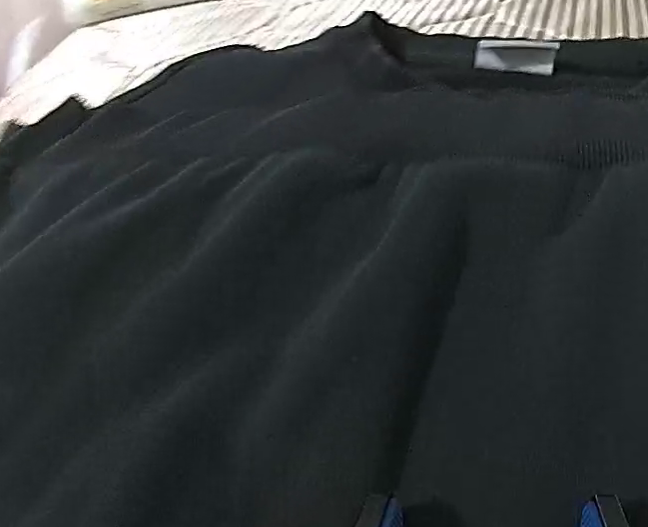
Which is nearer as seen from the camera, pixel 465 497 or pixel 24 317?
pixel 465 497

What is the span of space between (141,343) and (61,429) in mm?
36

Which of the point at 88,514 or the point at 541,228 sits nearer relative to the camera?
the point at 88,514

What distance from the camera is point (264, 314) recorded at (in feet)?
0.58

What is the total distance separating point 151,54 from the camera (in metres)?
0.44

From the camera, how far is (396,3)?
15.53 inches

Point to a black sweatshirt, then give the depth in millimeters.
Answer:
(479,296), 157 millimeters

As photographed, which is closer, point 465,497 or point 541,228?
point 465,497

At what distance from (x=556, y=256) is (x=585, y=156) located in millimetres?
52

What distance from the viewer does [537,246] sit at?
16.3 cm

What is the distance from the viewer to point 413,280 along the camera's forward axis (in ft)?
0.54

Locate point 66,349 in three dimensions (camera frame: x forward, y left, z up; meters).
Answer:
(0.188, 0.086, -0.024)

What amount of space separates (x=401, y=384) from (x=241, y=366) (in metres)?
0.05

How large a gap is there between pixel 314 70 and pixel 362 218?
115 millimetres

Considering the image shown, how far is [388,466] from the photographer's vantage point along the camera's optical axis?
0.13m

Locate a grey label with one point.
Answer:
(516,58)

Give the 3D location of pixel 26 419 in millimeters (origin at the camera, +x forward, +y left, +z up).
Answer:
(174, 96, -43)

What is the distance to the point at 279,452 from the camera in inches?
5.69

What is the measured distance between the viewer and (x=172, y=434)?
15.5 centimetres
